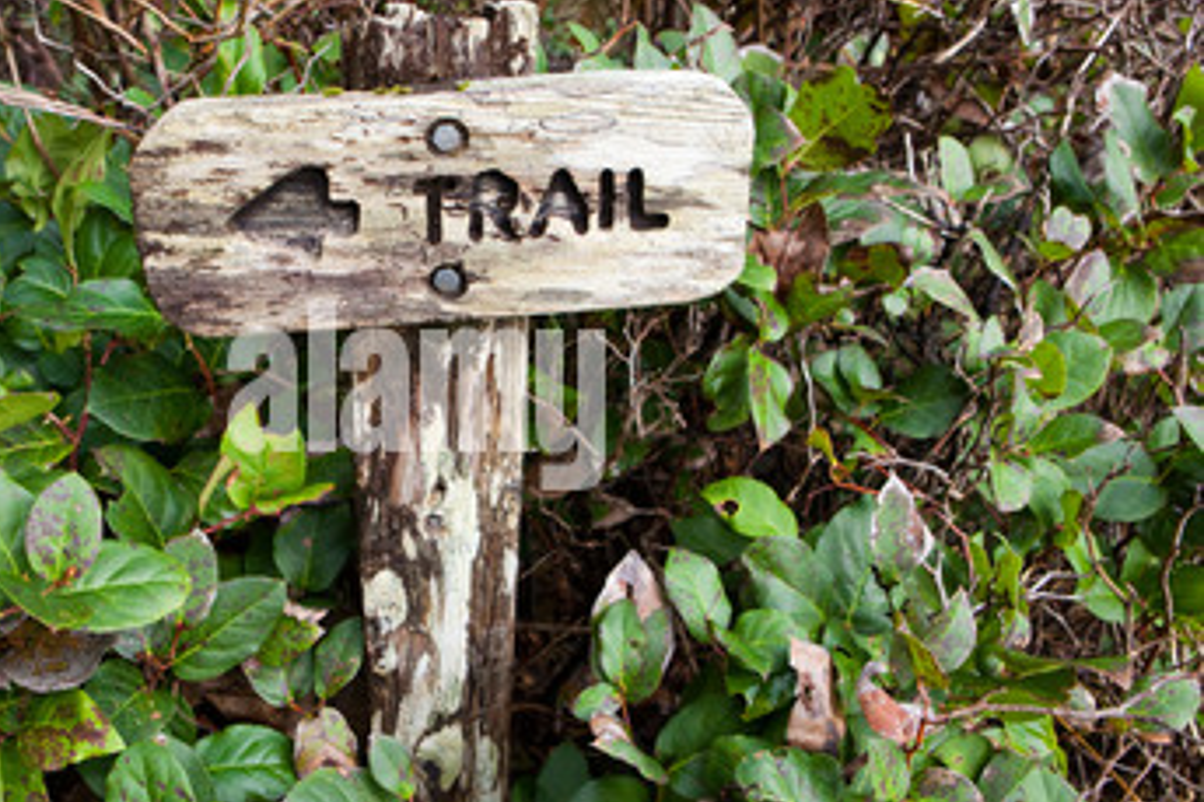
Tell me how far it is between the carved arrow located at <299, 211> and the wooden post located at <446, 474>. 18.8 cm
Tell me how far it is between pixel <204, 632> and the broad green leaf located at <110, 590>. 10.0 cm
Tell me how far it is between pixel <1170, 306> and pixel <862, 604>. 32.9 cm
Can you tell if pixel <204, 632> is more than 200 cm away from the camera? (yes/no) No
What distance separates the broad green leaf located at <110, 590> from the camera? 79.6 cm
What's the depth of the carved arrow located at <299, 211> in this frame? 79.2 cm
